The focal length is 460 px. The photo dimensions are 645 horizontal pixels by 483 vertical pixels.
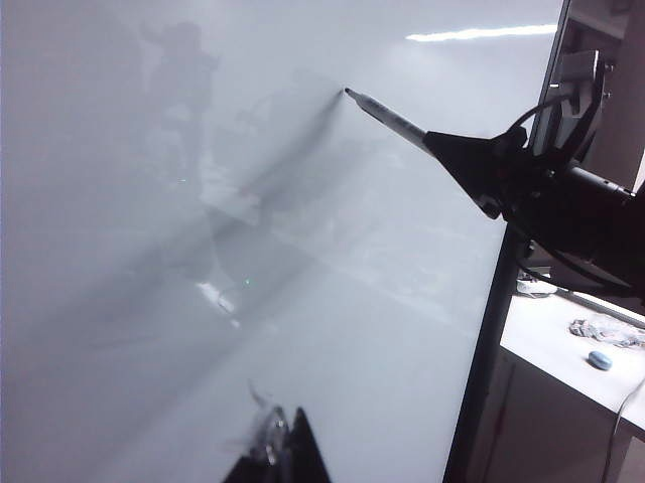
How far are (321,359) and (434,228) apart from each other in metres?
0.211

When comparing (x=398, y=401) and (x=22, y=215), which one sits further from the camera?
(x=398, y=401)

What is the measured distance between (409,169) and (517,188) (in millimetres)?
204

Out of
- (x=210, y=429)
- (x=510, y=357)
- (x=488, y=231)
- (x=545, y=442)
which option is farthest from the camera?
(x=545, y=442)

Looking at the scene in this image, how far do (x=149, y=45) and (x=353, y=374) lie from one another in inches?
16.59

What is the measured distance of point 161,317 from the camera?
413 millimetres

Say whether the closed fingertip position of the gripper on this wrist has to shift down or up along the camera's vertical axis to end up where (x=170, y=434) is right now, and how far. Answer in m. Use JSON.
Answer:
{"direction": "down", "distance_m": 0.153}

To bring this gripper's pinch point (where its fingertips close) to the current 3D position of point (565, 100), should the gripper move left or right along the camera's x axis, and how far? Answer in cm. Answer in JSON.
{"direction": "right", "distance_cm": 18.0}

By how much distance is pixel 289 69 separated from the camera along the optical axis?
15.33 inches

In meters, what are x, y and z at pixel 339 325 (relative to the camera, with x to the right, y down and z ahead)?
(0.009, 0.097, 0.532)

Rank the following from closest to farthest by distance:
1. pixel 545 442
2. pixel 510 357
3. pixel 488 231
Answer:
pixel 488 231 → pixel 510 357 → pixel 545 442

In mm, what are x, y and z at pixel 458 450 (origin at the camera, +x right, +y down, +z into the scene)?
(207, 339, 750)

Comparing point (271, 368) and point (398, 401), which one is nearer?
point (271, 368)

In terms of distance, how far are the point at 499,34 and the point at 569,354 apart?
1.017 metres

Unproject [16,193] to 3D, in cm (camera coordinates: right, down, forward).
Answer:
(-21.9, -3.4, 32.0)

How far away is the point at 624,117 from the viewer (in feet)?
7.877

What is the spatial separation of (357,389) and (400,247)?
19.3 cm

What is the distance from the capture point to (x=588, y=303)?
5.657ft

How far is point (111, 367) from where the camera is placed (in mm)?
405

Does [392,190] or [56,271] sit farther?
[392,190]

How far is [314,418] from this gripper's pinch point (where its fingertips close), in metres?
0.494

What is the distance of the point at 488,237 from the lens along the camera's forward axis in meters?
0.630

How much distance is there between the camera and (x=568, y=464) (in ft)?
5.478

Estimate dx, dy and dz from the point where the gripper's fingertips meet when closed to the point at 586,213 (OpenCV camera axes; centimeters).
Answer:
(17.9, -5.7, 21.2)

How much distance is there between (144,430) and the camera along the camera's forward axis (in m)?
0.441

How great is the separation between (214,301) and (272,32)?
24.2 cm

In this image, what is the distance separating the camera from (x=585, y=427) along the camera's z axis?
161.0 centimetres
